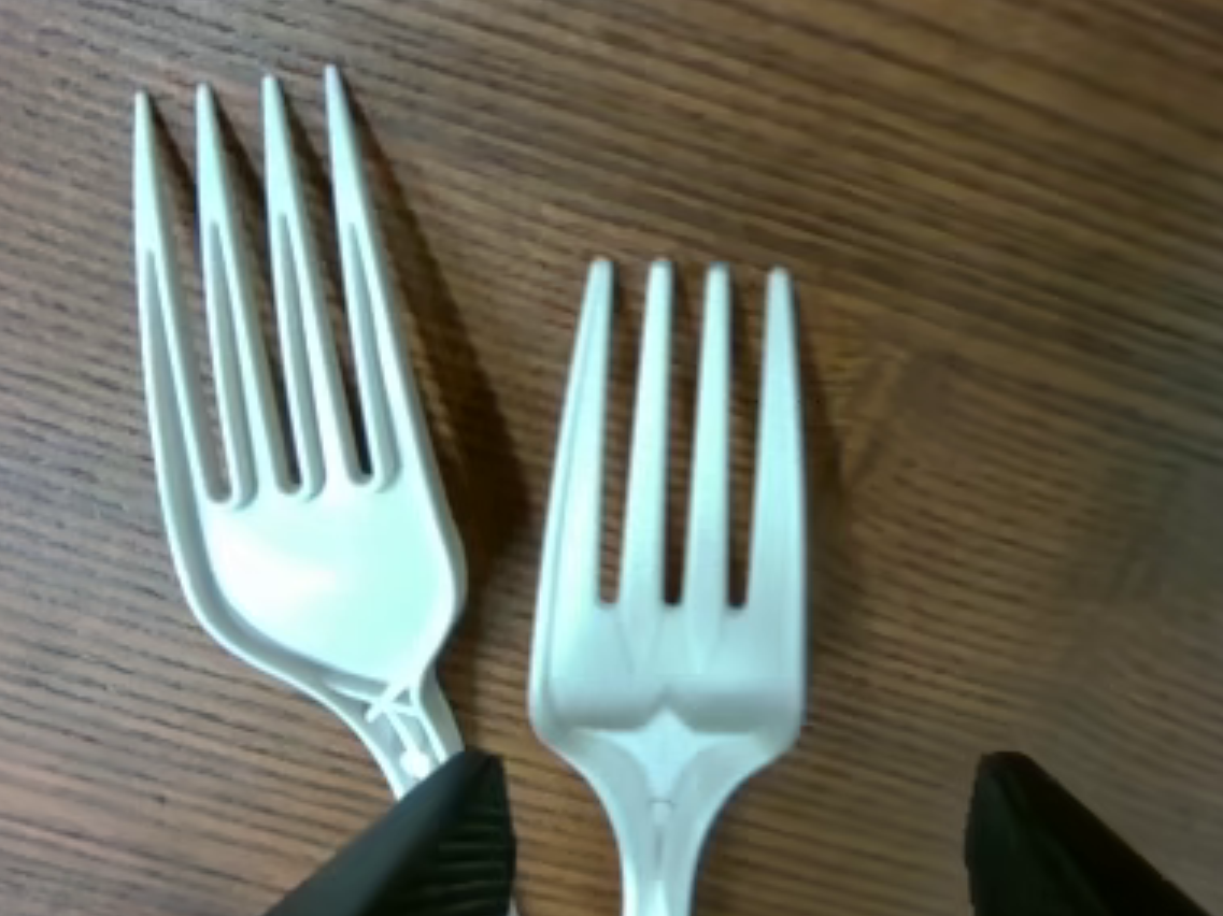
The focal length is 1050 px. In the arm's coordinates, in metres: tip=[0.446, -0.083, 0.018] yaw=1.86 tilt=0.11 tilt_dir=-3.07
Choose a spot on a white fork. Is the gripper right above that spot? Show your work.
White fork: pixel (666, 688)
Going straight down, the gripper lands at: (737, 677)
Gap right in the image ~ -0.008 m
Gap up in the image ~ -0.001 m
Image right, in the arm's axes = (cos(yaw), sin(yaw)) = (cos(1.86), sin(1.86)) = (-0.285, 0.958)
Image up, in the arm's axes = (-sin(yaw), cos(yaw)) = (-0.958, -0.285)
Move = gap right * image right + gap up * image up = -0.008 * (-0.285, 0.958) + (-0.001) * (-0.958, -0.285) = (0.003, -0.007) m
New position = tip + move = (0.446, -0.083) + (0.003, -0.007) = (0.449, -0.090) m
Length of the move = sqrt(0.003**2 + (-0.007)**2) = 0.008 m
Lined up (within 0.02 m)? 0.008 < 0.02, so yes
